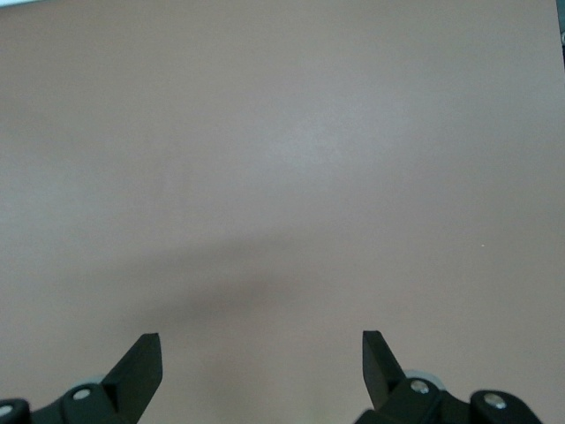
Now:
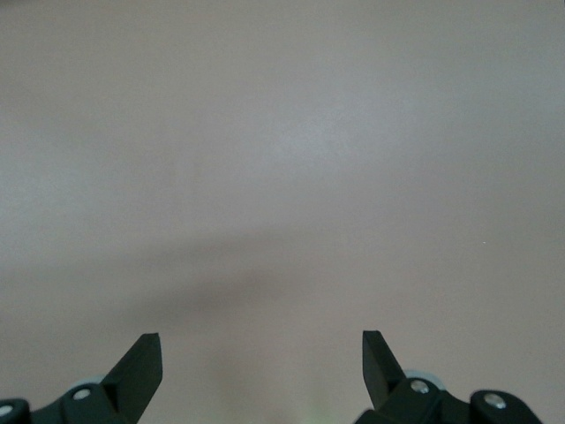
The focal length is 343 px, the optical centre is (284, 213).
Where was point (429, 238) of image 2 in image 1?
[425, 243]
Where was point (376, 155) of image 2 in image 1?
[368, 159]
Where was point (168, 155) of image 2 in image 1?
[154, 164]
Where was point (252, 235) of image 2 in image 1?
[242, 245]
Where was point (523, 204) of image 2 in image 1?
[521, 206]
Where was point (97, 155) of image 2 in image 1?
[82, 167]
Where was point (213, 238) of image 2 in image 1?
[203, 249]
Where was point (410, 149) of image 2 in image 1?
[403, 153]
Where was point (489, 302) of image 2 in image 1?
[489, 307]
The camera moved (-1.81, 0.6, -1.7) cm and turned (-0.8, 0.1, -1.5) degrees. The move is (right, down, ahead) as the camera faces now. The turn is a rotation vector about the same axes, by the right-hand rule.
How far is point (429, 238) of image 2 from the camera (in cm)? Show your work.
In image 1: (425, 243)
Lens distortion: small
Corrected for the turn = (425, 243) rotated by (0.8, -0.1, 1.5) degrees = (423, 242)
Disparity in x = 423 - 429 = -6 px, too small to triangulate
Depth ≈ 66.8 cm
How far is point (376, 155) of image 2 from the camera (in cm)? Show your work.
In image 1: (368, 159)
Lens distortion: small
Corrected for the turn = (368, 159) rotated by (0.8, -0.1, 1.5) degrees = (369, 156)
Disparity in x = 369 - 376 = -7 px, too small to triangulate
Depth ≈ 65.2 cm
